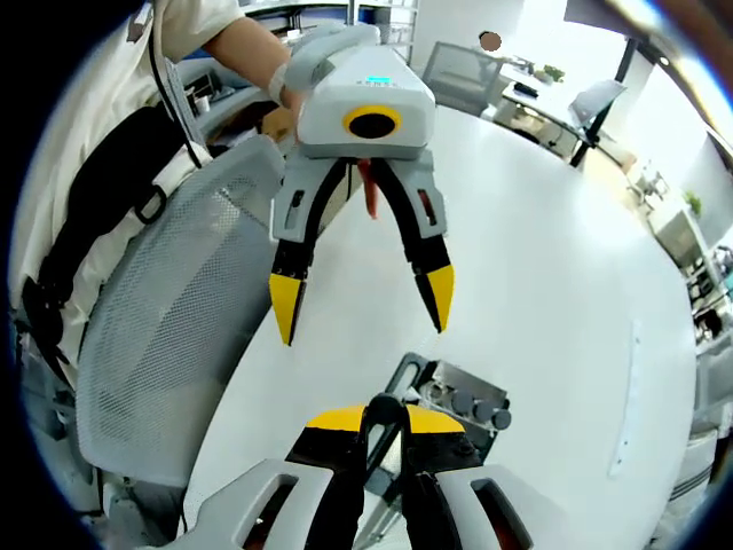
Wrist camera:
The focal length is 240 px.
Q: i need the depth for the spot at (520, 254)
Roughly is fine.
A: roughly 0.32 m
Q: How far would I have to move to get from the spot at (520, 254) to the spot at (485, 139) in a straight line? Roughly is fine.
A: roughly 0.35 m
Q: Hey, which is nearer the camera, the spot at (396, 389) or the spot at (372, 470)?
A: the spot at (372, 470)
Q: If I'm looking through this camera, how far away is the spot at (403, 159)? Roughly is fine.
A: roughly 0.15 m
